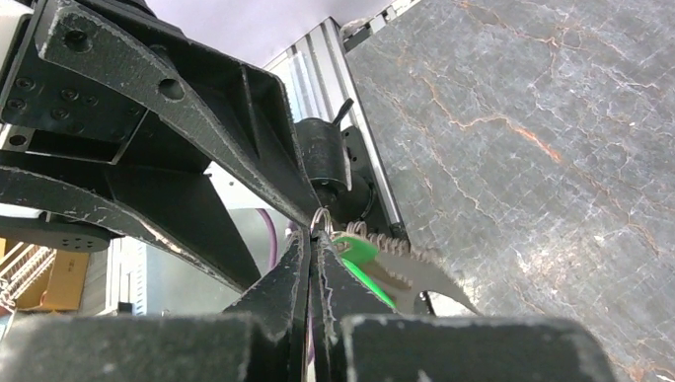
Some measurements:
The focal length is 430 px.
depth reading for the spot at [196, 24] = 24 in
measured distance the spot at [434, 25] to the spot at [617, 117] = 10 in
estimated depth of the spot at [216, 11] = 24 in
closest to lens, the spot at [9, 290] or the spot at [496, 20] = the spot at [496, 20]
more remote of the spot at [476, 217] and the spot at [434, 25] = the spot at [434, 25]
